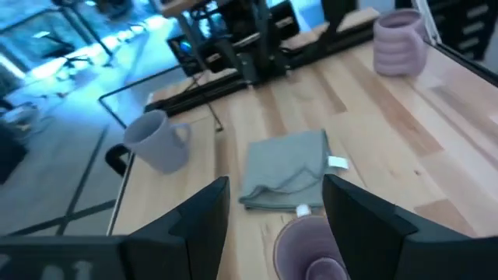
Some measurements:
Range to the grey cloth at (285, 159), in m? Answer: 0.456 metres
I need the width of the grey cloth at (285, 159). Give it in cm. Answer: 14.5 centimetres
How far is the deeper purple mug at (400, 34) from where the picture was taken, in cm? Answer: 45.9 centimetres
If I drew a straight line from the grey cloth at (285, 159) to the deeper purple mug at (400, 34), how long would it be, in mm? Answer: 313 millimetres
